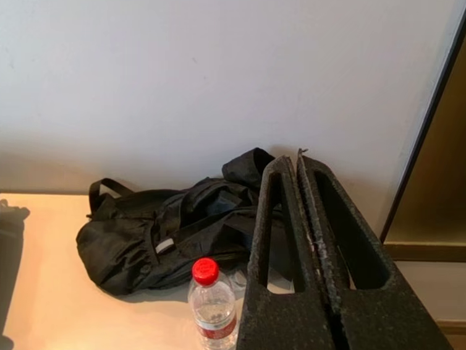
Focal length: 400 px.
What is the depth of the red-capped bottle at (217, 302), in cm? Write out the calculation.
Real size ≈ 6.1 cm
Endpoints: (192, 311), (235, 297)
Size in pixels = √((235 − 192)² + (311 − 297)²) = 45 px
Distance from the camera = focal length × real size ÷ size in pixels = 400 × 6.1 ÷ 45 = 54.2 cm
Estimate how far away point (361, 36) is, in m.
0.580
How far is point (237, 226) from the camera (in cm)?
62.5
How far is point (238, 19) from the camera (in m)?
0.575
